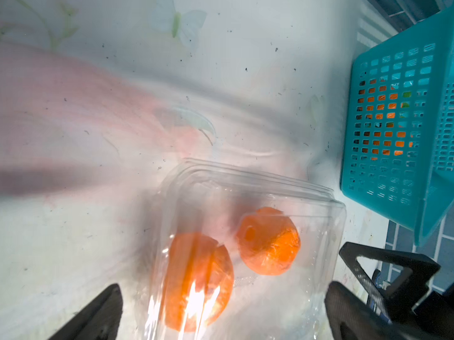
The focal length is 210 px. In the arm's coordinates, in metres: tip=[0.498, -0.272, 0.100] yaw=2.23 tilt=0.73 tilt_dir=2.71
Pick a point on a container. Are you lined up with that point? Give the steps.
Container: at (211, 196)
Where the gripper would land if lowered vertically: (157, 224)
Offset right in the image ≈ 0.048 m
Offset up in the image ≈ 0.012 m
Image right, in the arm's axes = (cos(yaw), sin(yaw)) = (cos(2.23), sin(2.23)) = (-0.612, 0.790)
Image up, in the arm's axes = (-sin(yaw), cos(yaw)) = (-0.790, -0.612)
Move = offset right × image right + offset up × image up = 0.048 × (-0.612, 0.790) + 0.012 × (-0.790, -0.612) = (-0.039, 0.031) m
Target = tip + move = (0.498, -0.272) + (-0.039, 0.031) = (0.459, -0.241) m
Distance to move = √((-0.039)² + 0.031²) = 0.050 m
Lined up (within 0.02 m)? 0.050 ≥ 0.02, so no
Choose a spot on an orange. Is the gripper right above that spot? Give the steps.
Orange: at (269, 241)
Where the gripper would land if lowered vertically: (157, 224)
Offset right in the image ≈ 0.088 m
Offset up in the image ≈ -0.028 m
Image right, in the arm's axes = (cos(yaw), sin(yaw)) = (cos(2.23), sin(2.23)) = (-0.612, 0.790)
Image up, in the arm's axes = (-sin(yaw), cos(yaw)) = (-0.790, -0.612)
Move = offset right × image right + offset up × image up = 0.088 × (-0.612, 0.790) + (-0.028) × (-0.790, -0.612) = (-0.032, 0.087) m
Target = tip + move = (0.498, -0.272) + (-0.032, 0.087) = (0.466, -0.185) m
Distance to move = √((-0.032)² + 0.087²) = 0.093 m
Lined up (within 0.02 m)? 0.093 ≥ 0.02, so no
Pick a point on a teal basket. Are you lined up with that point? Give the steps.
Teal basket: at (417, 77)
Where the gripper would land if lowered vertically: (157, 224)
Offset right in the image ≈ 0.275 m
Offset up in the image ≈ 0.122 m
Image right, in the arm's axes = (cos(yaw), sin(yaw)) = (cos(2.23), sin(2.23)) = (-0.612, 0.790)
Image up, in the arm's axes = (-sin(yaw), cos(yaw)) = (-0.790, -0.612)
Move = offset right × image right + offset up × image up = 0.275 × (-0.612, 0.790) + 0.122 × (-0.790, -0.612) = (-0.265, 0.143) m
Target = tip + move = (0.498, -0.272) + (-0.265, 0.143) = (0.233, -0.129) m
Distance to move = √((-0.265)² + 0.143²) = 0.301 m
Lined up (within 0.02 m)? 0.301 ≥ 0.02, so no
